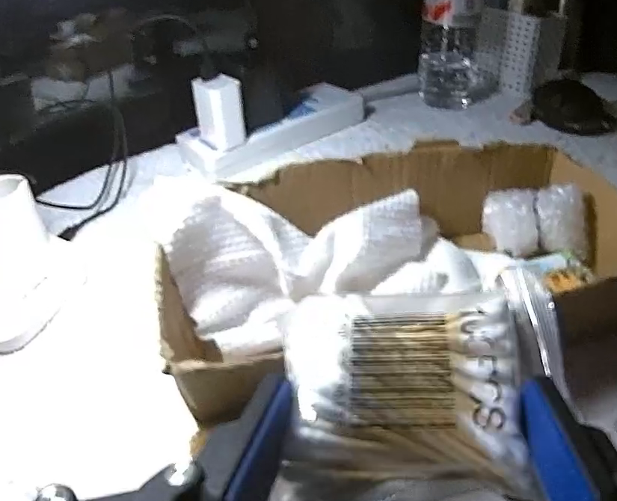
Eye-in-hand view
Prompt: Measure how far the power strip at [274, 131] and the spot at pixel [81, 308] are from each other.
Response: 23.1 cm

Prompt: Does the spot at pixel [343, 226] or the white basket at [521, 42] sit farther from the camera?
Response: The white basket at [521, 42]

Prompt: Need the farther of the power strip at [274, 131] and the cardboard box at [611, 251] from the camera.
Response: The power strip

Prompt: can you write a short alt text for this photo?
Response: a gripper holds a clear bag of thin sticks in front of an open cardboard box with white cloth inside.

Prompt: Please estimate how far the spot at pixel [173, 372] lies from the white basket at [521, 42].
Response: 54.1 cm

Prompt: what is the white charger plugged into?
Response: the white power strip

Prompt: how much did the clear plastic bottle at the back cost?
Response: the photo doesn't show a price, so i can't tell.

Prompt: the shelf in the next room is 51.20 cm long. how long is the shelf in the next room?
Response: 51.20 cm

